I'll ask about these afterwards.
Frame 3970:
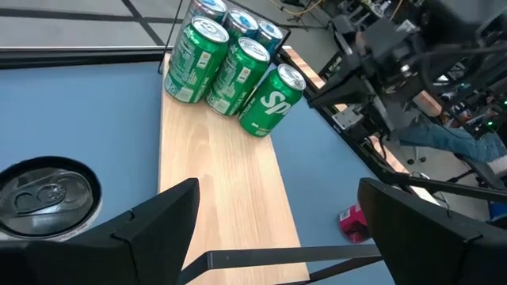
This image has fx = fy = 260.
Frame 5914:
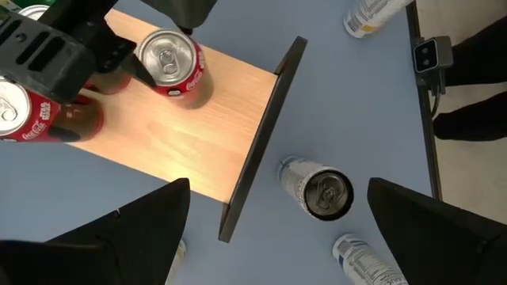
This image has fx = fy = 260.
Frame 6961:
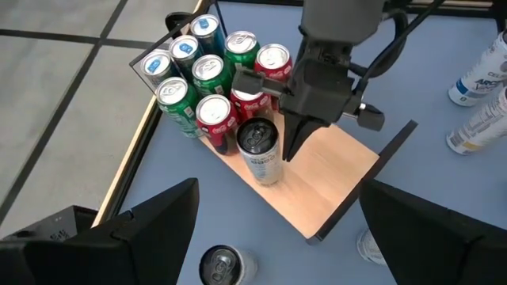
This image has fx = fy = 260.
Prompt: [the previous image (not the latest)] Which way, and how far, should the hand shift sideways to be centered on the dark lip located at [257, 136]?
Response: 9 mm left.

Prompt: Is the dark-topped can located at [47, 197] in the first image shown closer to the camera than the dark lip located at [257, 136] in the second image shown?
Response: Yes.

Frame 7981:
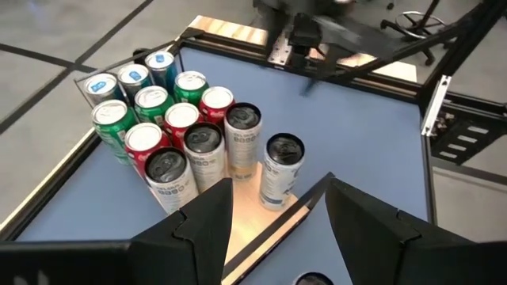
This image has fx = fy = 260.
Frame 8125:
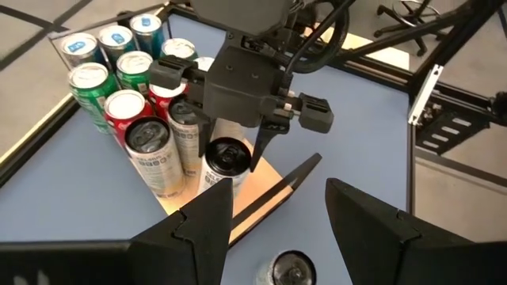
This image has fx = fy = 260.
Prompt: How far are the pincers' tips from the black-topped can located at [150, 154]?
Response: About 241 mm.

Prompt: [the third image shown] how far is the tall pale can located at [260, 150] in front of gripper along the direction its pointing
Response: About 215 mm.

